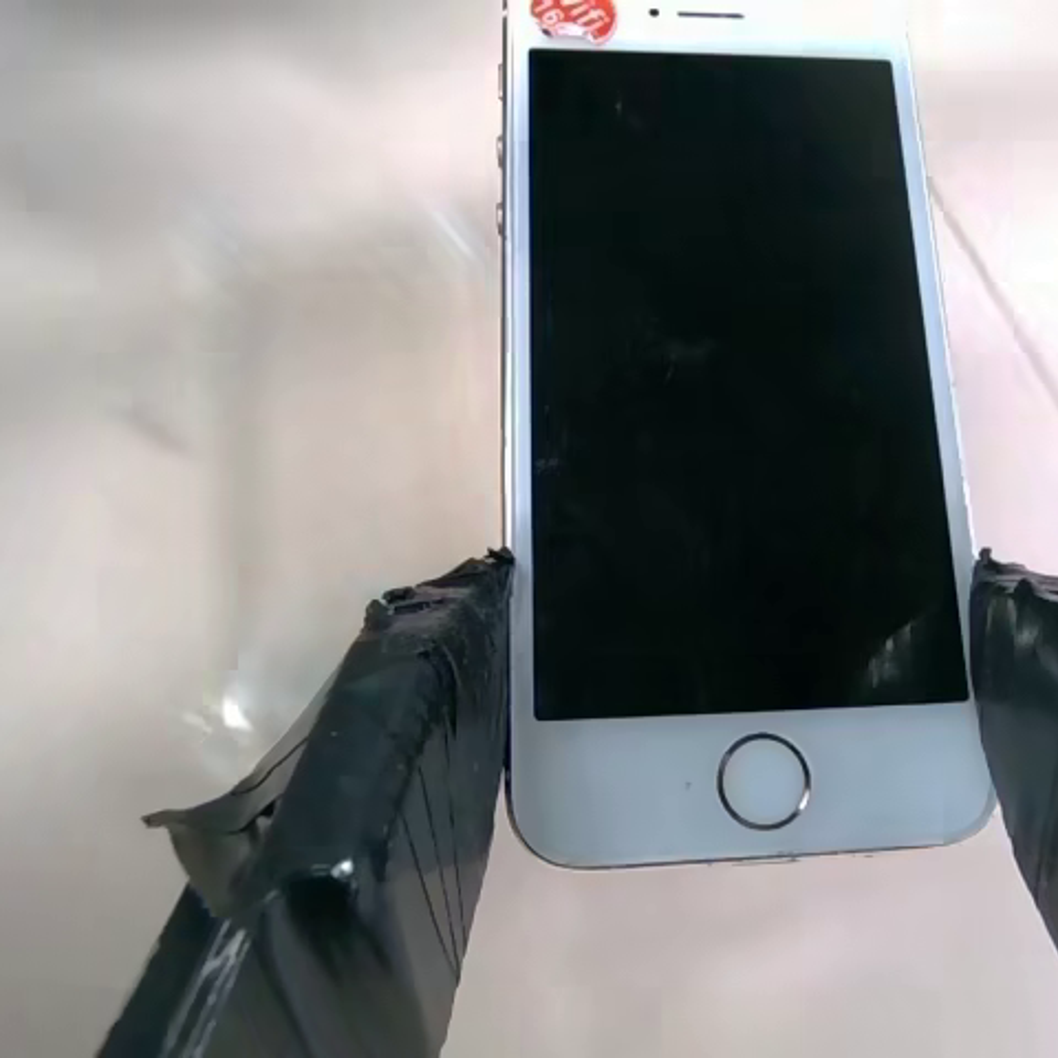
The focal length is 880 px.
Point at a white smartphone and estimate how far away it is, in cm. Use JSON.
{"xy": [737, 516], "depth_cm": 10.2}
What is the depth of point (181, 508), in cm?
17.0
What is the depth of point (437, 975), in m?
0.07
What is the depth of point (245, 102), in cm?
20.3
